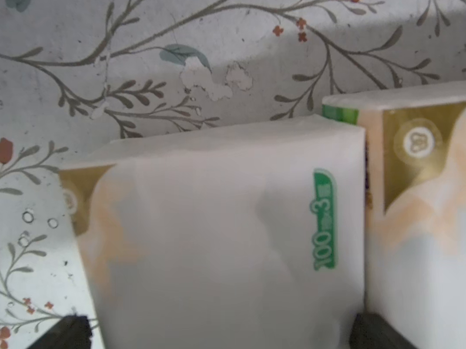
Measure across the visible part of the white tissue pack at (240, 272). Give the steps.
True size ≈ 8.2 cm
Opposite edges: (86, 273), (363, 272)
Apparent size = √((363 − 86)² + (273 − 272)²) = 277 px
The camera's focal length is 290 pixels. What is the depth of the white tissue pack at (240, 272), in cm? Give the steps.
Distance = focal length × true size ÷ apparent size = 290 × 8.2 ÷ 277 = 8.6 cm
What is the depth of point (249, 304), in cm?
8.4
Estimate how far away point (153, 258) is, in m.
0.083
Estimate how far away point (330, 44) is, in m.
0.119
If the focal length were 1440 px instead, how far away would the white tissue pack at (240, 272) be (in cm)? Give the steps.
Distance = focal length × true size ÷ apparent size = 1440 × 8.2 ÷ 277 = 42.6 cm
